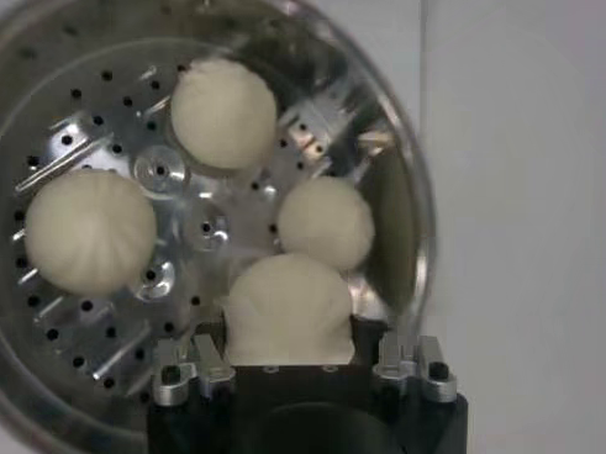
The camera sees the spot at [510, 301] at a depth of 415 millimeters.
Weighing the spot at [254, 107] against the spot at [600, 255] for camera distance, the nearer is the spot at [254, 107].
Seen from the camera, the spot at [396, 126] lies at a depth of 302 millimeters.
Along the camera's viewing axis, the spot at [244, 235] is 306 millimeters out.
From the lens, the spot at [506, 28] is about 479 millimeters away.
The distance from the spot at [36, 27] to the spot at [600, 255] is 474 millimeters.
The spot at [36, 27] appears at a camera distance of 207 millimeters.
